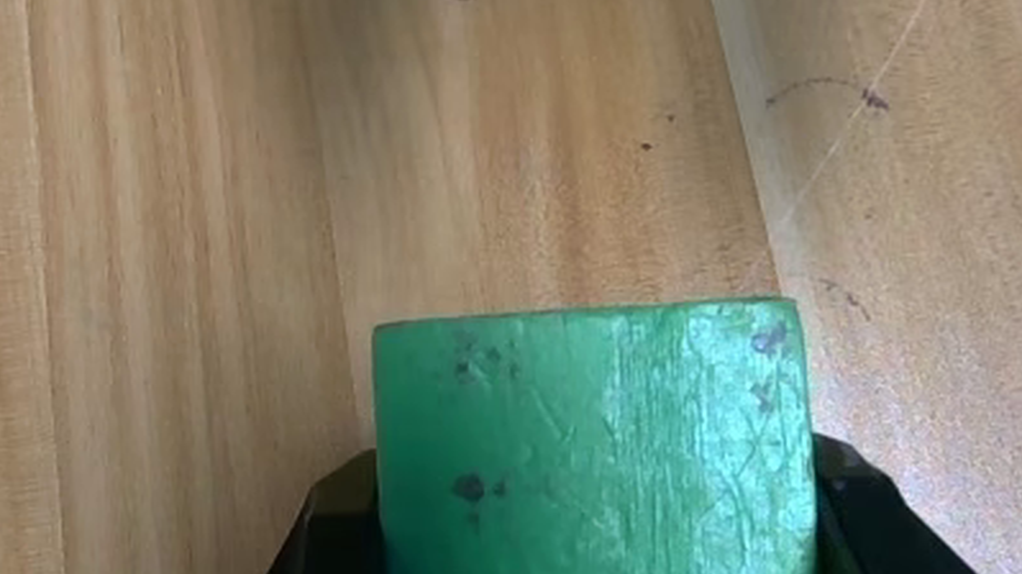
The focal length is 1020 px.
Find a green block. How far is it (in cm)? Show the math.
Pixel: (600, 470)
Edge pixels: (384, 539), (816, 510)
Apparent size = √((816 − 384)² + (539 − 510)²) = 433 px
Physical size ≈ 3.9 cm
Depth = focal length × physical size ÷ apparent size = 1020 × 3.9 ÷ 433 = 9.2 cm
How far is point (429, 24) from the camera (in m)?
0.200
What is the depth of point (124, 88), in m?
0.202
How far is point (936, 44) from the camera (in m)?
0.191
